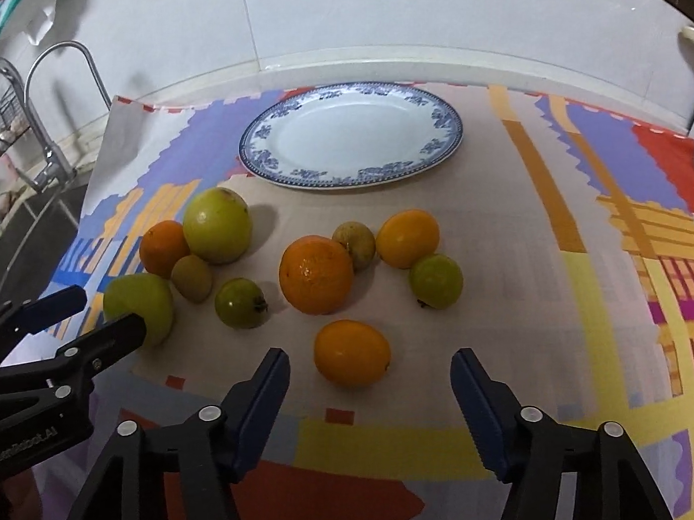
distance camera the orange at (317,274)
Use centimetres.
14.5 centimetres
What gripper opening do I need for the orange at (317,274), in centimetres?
3.8 centimetres
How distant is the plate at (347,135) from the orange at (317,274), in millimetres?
186 millimetres
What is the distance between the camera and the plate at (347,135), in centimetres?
27.6 centimetres
